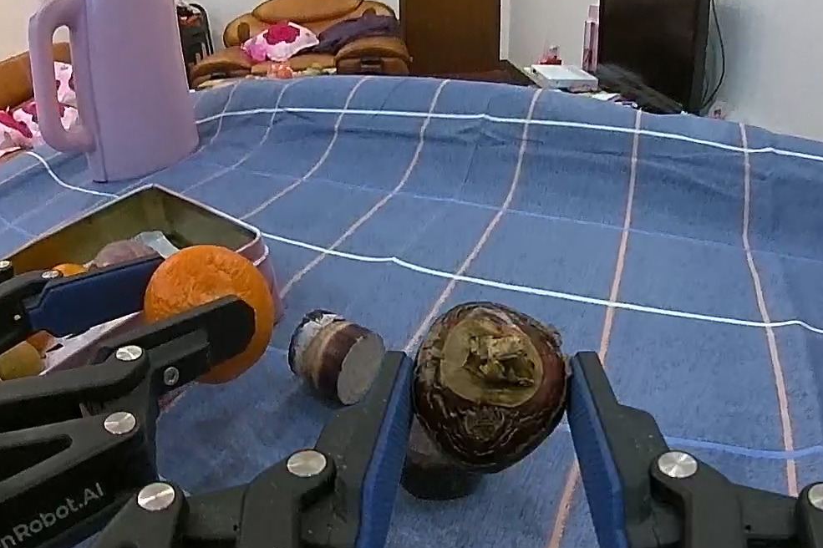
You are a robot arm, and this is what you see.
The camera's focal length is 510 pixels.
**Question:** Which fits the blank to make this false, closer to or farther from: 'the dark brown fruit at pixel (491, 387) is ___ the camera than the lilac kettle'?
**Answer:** Farther from

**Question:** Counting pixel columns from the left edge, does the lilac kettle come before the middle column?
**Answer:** Yes

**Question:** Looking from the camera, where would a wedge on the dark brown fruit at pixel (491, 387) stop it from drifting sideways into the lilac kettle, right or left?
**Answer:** Left

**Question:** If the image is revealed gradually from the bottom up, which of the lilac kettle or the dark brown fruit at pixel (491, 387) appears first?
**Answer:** The dark brown fruit

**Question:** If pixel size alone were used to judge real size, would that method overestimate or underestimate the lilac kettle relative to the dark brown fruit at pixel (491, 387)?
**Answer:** Underestimate

